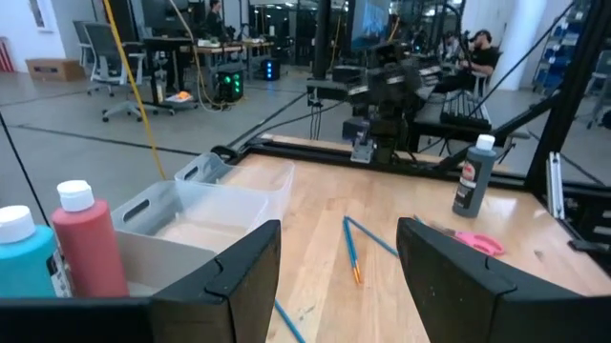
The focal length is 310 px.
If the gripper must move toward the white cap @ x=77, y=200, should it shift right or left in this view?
Left.
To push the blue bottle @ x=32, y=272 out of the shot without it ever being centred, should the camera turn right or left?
Right.
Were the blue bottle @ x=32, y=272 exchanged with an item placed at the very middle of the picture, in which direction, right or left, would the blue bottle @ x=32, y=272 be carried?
Right.
